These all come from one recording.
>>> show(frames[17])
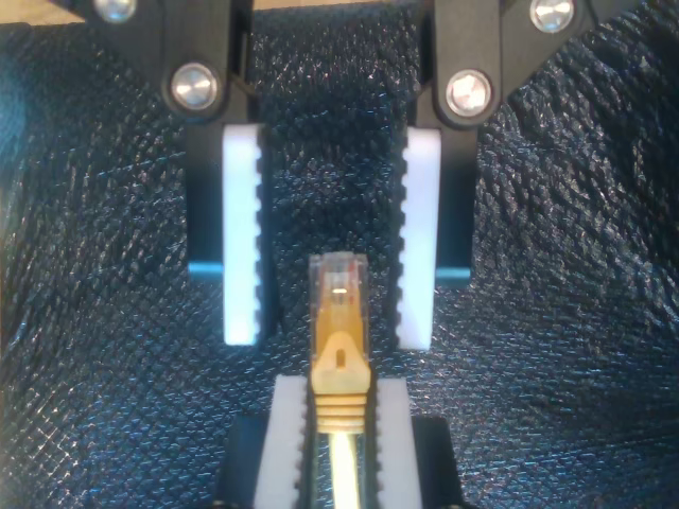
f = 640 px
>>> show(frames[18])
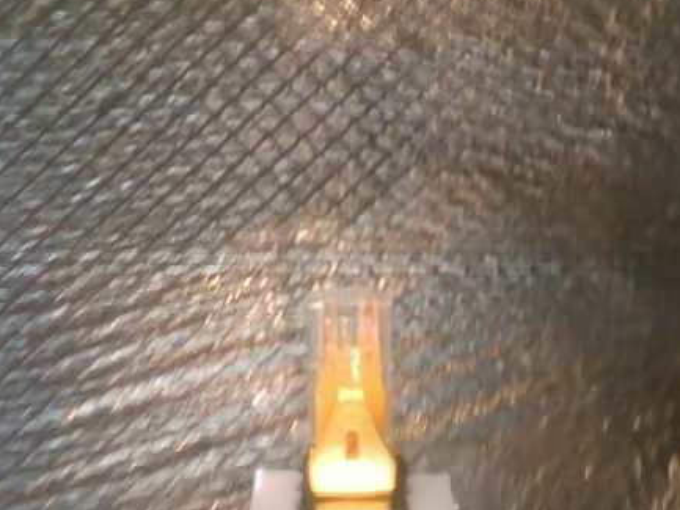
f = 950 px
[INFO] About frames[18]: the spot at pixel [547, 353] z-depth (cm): 37.7
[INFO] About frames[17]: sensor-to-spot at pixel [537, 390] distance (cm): 44.3
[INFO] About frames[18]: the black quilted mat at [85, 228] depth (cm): 35.0
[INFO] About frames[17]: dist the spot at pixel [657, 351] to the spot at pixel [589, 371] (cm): 4.9
